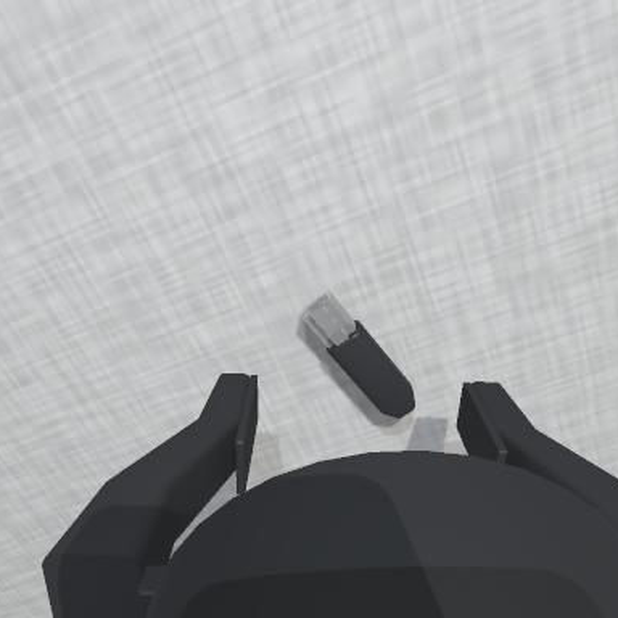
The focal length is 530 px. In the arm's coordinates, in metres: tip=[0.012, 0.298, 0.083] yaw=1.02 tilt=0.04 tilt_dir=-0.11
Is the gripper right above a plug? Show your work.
Plug: pixel (359, 356)
Going straight down, the gripper lands at: (354, 373)
Offset right in the picture ≈ 0.002 m
Offset up in the picture ≈ 0.007 m
Picture right, in the arm's axes = (cos(yaw), sin(yaw)) = (cos(1.02), sin(1.02)) = (0.523, 0.852)
Picture up, in the arm's axes = (-sin(yaw), cos(yaw)) = (-0.852, 0.523)
Move = offset right * picture right + offset up * picture up = 0.002 * (0.523, 0.852) + 0.007 * (-0.852, 0.523) = (-0.005, 0.005) m
Target = tip + move = (0.012, 0.298) + (-0.005, 0.005) = (0.007, 0.303) m
Distance to move = sqrt((-0.005)^2 + 0.005^2) = 0.007 m
Lined up (within 0.02 m)? 0.007 < 0.02, so yes
